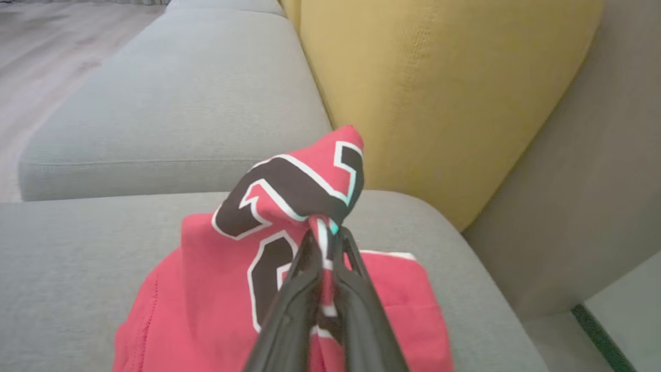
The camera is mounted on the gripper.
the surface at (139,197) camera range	33 centimeters
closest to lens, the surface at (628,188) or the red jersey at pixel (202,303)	the red jersey at pixel (202,303)
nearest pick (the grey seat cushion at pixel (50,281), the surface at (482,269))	the grey seat cushion at pixel (50,281)
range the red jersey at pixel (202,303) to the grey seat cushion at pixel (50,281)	18 centimeters
